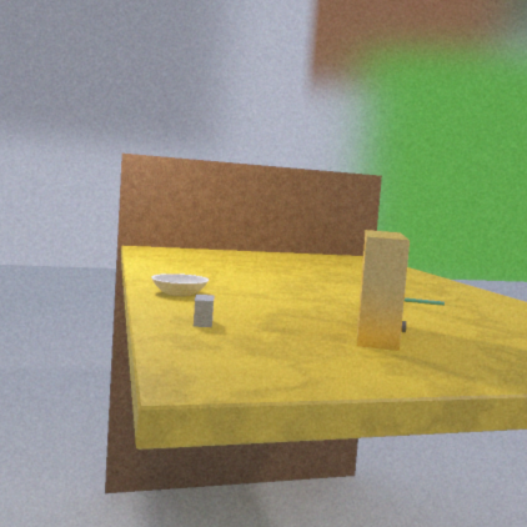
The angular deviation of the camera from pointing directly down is 83°.
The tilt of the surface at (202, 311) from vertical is 0°.
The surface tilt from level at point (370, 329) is 90°.
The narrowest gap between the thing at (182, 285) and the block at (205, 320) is 0.111 m.
